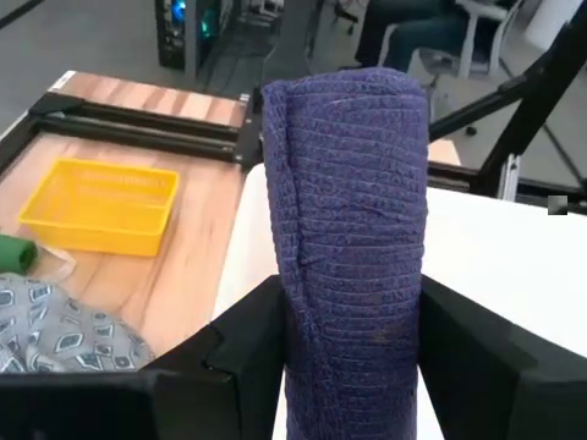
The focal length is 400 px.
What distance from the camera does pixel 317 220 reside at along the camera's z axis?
8.5cm

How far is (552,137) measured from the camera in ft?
8.329

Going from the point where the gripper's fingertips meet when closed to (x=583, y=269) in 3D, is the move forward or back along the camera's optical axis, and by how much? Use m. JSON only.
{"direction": "forward", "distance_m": 0.259}

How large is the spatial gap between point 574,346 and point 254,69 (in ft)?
8.496

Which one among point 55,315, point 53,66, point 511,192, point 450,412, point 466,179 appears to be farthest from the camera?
point 53,66

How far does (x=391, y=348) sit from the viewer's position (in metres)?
0.087

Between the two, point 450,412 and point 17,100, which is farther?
point 17,100

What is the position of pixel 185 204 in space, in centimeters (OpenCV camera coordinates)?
(-15.4, -2.2, 57.6)

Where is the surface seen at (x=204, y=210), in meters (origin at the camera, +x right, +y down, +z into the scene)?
(-0.126, -0.013, 0.574)

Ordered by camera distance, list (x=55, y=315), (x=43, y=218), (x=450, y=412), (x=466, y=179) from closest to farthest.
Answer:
1. (x=450, y=412)
2. (x=55, y=315)
3. (x=43, y=218)
4. (x=466, y=179)

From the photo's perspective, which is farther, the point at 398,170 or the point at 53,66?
the point at 53,66

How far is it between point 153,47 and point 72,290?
279.9 cm

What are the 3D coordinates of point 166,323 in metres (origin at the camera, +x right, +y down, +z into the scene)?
(-0.138, 0.113, 0.439)

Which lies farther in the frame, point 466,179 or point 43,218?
point 466,179

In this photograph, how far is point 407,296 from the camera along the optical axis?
0.285 feet

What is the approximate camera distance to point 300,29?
1.686 ft

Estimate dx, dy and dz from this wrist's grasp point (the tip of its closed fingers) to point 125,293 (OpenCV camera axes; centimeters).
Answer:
(-20.6, 6.4, 34.7)

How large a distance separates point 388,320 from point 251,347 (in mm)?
34

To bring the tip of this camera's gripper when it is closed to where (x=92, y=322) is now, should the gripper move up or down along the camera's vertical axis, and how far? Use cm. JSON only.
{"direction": "down", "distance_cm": 7.1}

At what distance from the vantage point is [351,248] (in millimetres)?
84

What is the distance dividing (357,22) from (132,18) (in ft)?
5.916

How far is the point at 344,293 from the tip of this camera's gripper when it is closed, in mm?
24

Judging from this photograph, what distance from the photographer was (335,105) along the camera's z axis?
82mm

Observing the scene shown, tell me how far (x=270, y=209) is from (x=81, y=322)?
1.064ft

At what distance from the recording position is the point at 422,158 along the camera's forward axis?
0.089 metres

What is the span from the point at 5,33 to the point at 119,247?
9.758ft

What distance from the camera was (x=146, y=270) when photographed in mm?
484
